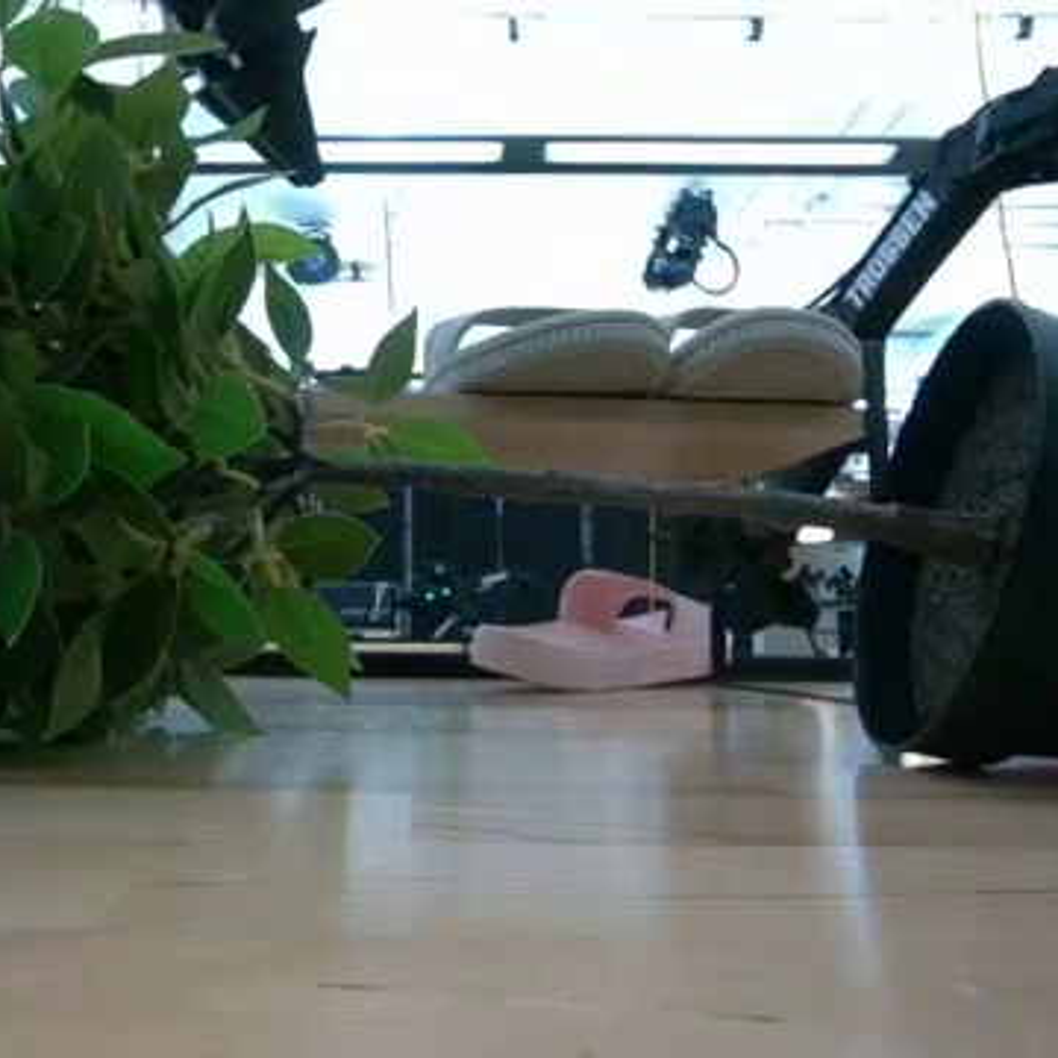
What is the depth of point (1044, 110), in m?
0.557
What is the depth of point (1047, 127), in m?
0.555
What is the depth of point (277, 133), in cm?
50.8
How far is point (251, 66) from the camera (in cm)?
47.1
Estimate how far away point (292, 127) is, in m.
0.510
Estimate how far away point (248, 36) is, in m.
0.428
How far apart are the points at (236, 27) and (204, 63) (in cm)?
11.8
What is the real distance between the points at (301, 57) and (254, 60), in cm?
3.1
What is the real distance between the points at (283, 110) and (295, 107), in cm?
0.7
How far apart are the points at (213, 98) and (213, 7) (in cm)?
11.6
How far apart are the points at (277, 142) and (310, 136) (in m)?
0.019
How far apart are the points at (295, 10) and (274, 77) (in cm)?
6.9
